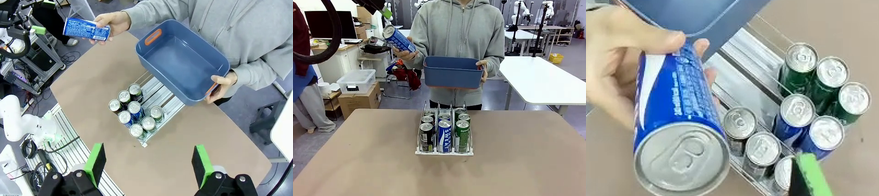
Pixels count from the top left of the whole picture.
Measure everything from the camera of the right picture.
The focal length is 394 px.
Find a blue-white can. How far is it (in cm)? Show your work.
Pixel: (679, 124)
Opposite edges: (634, 135), (715, 113)
Size in the image = √((715 - 634)² + (135 - 113)²) = 84 px
Real size ≈ 4.8 cm
Depth = focal length · real size / size in the image = 394 · 4.8 / 84 = 22.5 cm
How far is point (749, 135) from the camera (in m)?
0.564
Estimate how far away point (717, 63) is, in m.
0.753
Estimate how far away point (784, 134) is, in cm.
59.1
